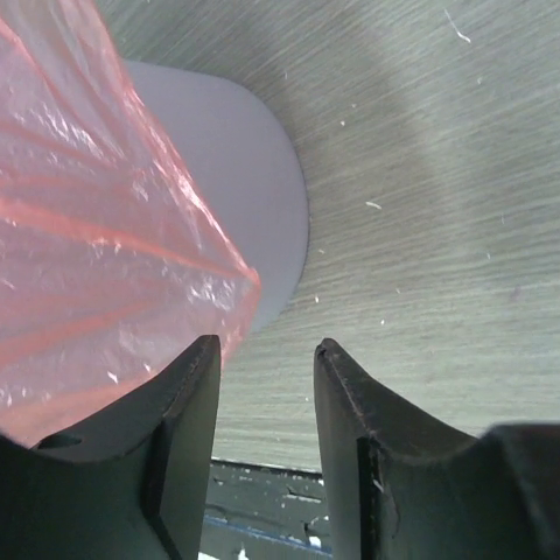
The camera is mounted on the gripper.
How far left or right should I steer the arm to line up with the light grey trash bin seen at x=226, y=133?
23 mm left

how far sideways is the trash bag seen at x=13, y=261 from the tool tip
80 mm left

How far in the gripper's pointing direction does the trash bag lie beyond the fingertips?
~27 mm

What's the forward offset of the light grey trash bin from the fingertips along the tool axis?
~170 mm

